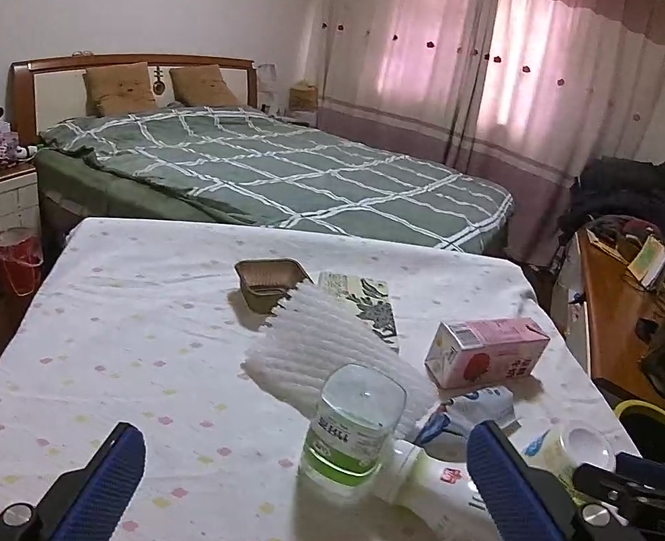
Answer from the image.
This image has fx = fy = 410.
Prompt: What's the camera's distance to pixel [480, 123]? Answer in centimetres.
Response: 294.5 centimetres

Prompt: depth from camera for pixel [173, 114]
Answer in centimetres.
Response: 213.8 centimetres

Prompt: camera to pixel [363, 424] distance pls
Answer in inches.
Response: 8.2 inches

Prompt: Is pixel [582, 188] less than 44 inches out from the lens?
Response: no

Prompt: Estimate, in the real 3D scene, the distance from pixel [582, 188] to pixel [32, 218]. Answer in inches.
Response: 128.5 inches

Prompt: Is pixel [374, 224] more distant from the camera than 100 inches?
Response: no

